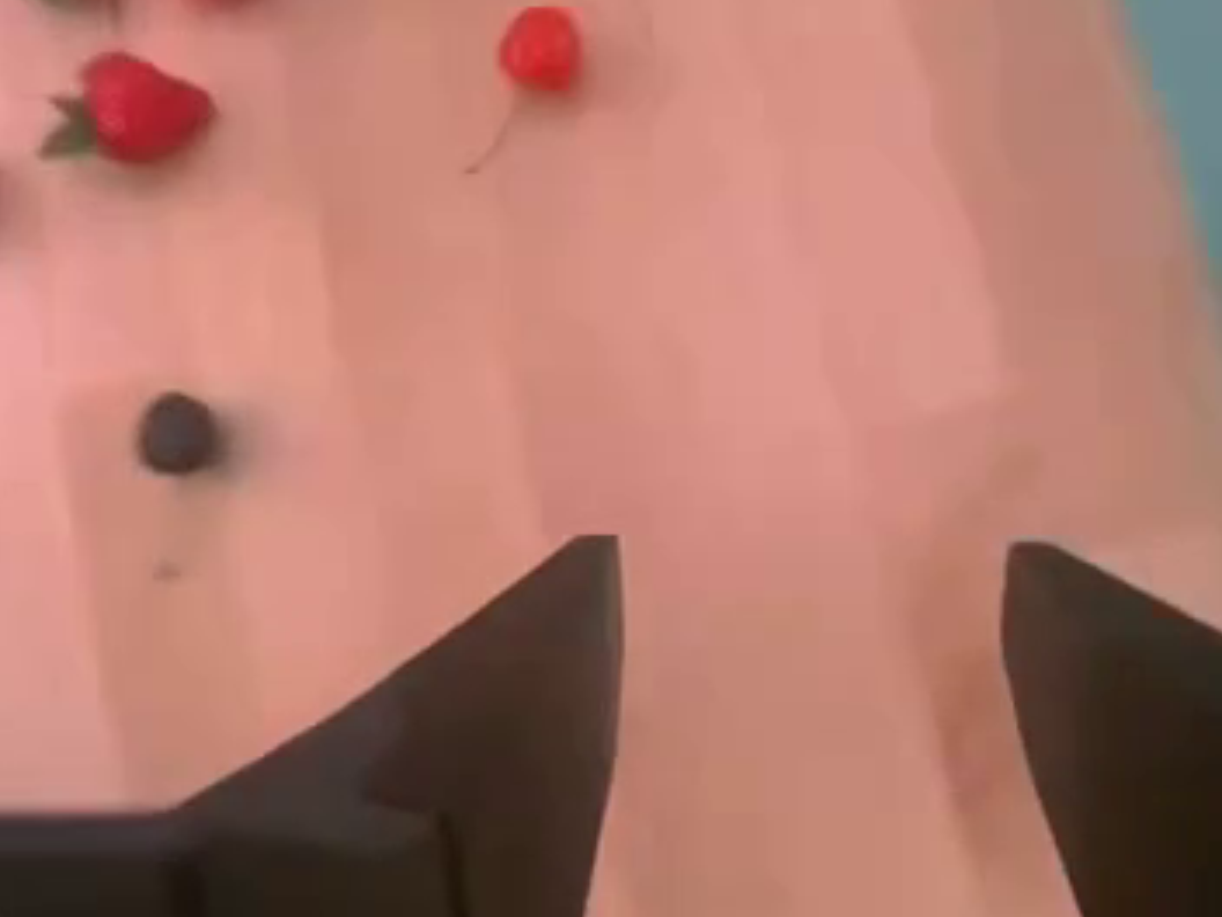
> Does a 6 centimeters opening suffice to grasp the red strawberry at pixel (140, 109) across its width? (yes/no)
yes
